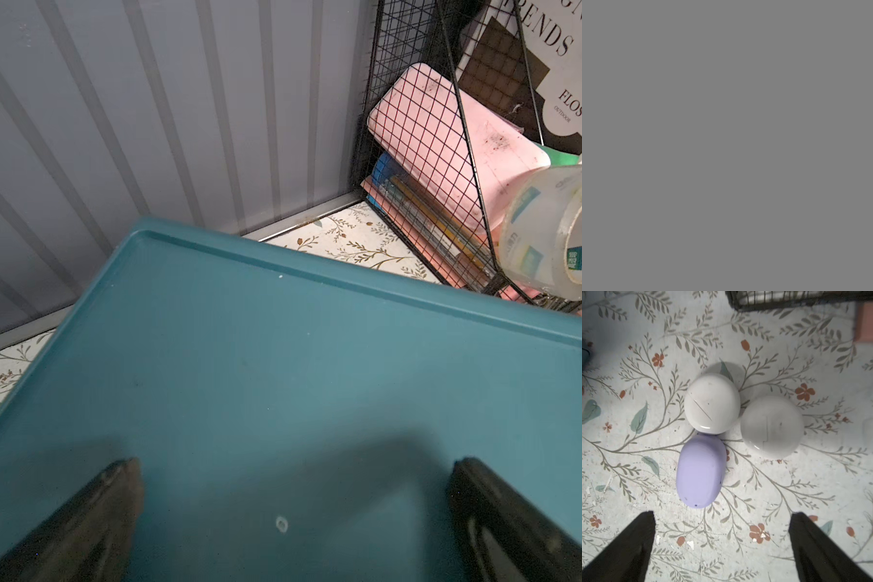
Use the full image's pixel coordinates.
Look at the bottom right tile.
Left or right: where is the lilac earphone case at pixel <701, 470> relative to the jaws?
left

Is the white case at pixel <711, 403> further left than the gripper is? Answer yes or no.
Yes

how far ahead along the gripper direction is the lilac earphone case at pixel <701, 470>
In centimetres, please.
4.9

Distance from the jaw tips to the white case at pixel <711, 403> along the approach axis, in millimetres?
73

